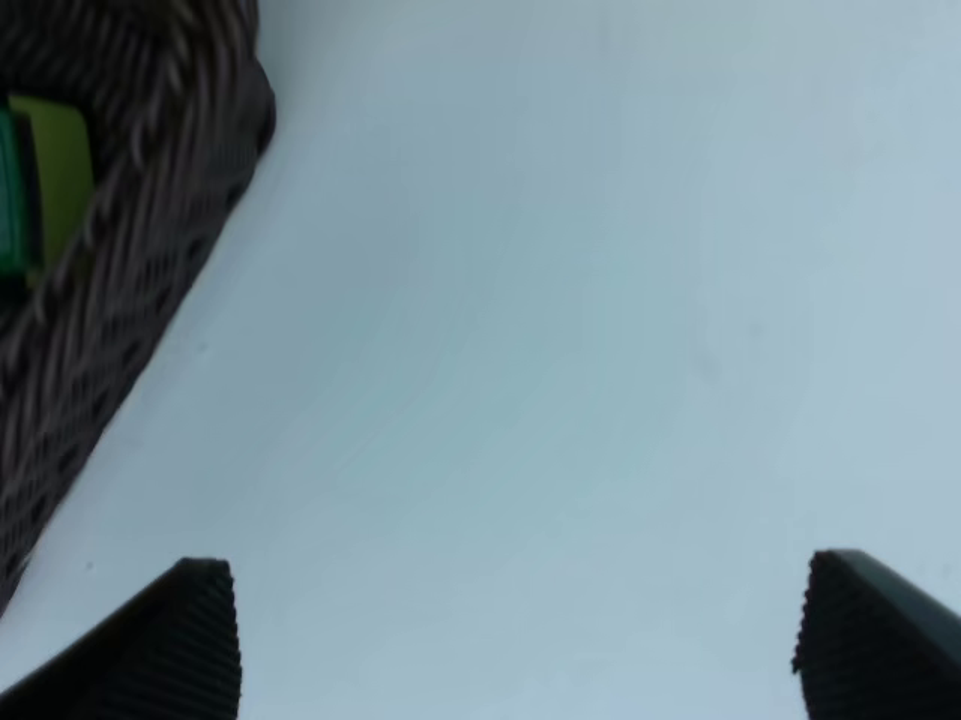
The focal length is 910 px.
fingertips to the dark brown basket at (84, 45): 22.6cm
